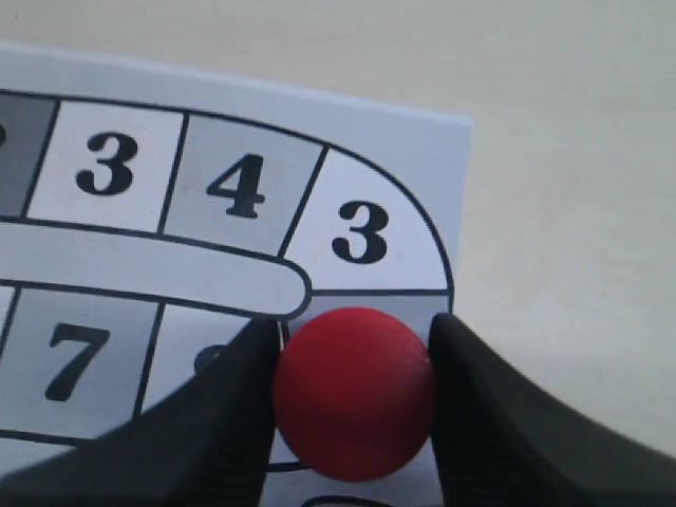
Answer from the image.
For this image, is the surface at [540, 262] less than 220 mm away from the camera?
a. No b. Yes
b. Yes
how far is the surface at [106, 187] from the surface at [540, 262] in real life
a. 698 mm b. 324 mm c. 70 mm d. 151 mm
d. 151 mm
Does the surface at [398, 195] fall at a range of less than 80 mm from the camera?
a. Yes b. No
b. No
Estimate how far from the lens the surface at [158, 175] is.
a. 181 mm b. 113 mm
a. 181 mm
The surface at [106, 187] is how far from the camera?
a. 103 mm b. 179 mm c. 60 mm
b. 179 mm
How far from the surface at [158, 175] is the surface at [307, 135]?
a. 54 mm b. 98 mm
a. 54 mm
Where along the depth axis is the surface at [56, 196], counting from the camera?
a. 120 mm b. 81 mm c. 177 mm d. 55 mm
c. 177 mm
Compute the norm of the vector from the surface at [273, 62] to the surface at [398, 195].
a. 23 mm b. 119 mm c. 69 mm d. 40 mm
c. 69 mm
